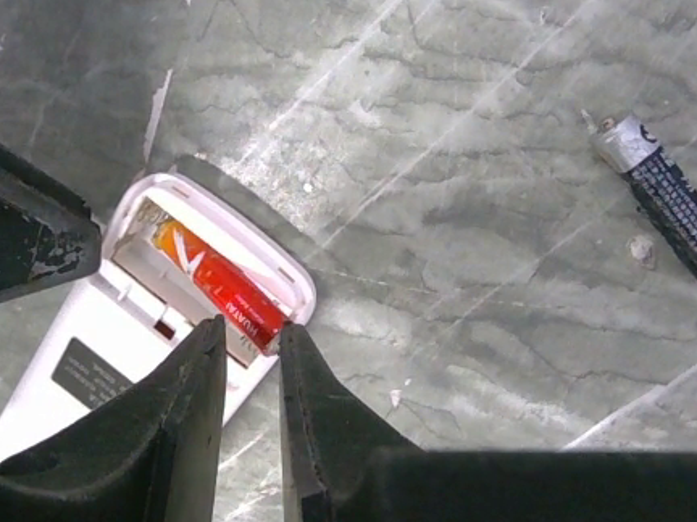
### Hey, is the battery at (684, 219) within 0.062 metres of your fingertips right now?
no

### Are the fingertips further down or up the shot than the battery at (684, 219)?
down

